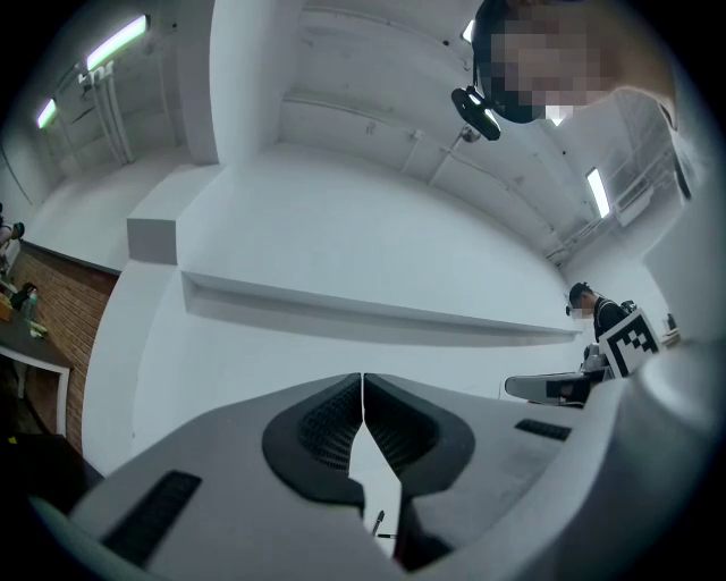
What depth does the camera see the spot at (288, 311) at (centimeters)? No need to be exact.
82 centimeters

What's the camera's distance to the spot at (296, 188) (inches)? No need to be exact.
41 inches

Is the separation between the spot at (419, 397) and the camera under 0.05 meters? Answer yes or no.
no

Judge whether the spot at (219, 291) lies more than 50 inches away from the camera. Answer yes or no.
no

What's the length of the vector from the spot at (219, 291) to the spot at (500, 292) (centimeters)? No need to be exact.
197 centimeters

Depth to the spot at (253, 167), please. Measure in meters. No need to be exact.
1.05 meters

